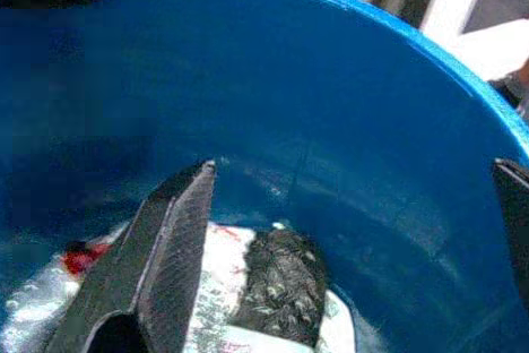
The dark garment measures 5.7 centimeters across.
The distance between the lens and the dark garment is 30.9 centimeters.
